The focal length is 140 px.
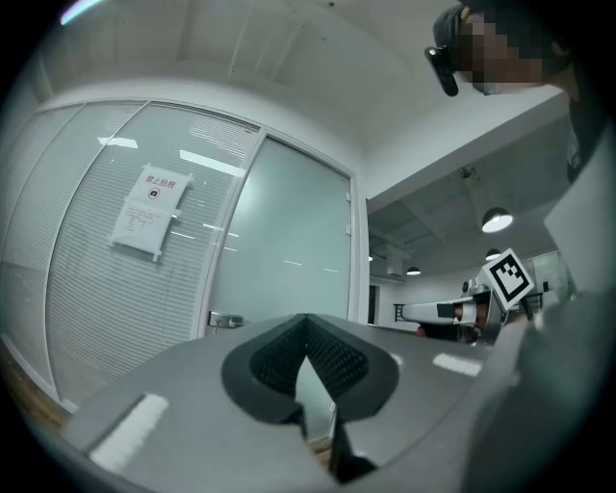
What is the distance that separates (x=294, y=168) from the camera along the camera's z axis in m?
1.003

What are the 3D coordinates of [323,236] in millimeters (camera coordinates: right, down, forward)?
(113, -61, 977)

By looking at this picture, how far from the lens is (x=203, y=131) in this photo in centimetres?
69.9

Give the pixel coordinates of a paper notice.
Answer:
[147, 215]

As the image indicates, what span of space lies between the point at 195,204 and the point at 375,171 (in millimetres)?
1534

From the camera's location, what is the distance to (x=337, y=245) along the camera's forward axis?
1016 millimetres

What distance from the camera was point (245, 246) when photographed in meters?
0.720

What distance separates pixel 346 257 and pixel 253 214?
0.685 metres

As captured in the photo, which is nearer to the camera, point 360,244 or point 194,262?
point 194,262

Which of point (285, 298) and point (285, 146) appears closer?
point (285, 298)

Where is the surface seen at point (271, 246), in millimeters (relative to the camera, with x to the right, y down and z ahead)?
(-195, 9, 787)

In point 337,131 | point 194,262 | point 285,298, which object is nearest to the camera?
point 194,262

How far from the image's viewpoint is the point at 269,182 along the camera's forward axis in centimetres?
87.3

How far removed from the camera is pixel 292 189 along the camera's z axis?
94.7 cm

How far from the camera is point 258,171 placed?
0.856 meters

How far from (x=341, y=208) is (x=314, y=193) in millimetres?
257

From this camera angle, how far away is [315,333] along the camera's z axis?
0.302 ft

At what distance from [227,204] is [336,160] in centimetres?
102.8
